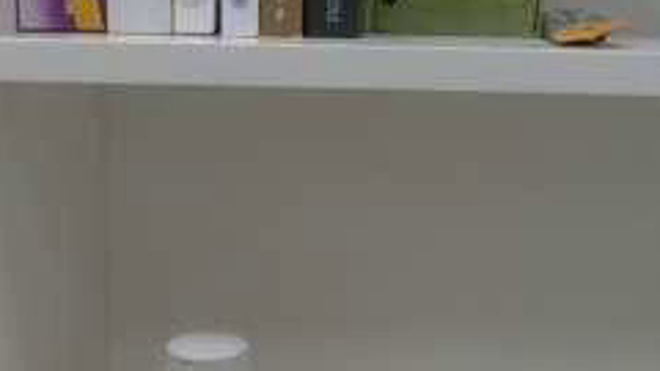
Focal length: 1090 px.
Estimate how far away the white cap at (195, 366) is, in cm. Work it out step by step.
True size ≈ 3.8 cm
Edges: (166, 366), (248, 366)
Size in pixels = 248 − 166 = 82 px
Distance = focal length × true size / size in pixels = 1090 × 3.8 / 82 = 50.5 cm
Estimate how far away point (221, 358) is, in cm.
49.9
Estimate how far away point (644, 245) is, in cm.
70.4
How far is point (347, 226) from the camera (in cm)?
70.9
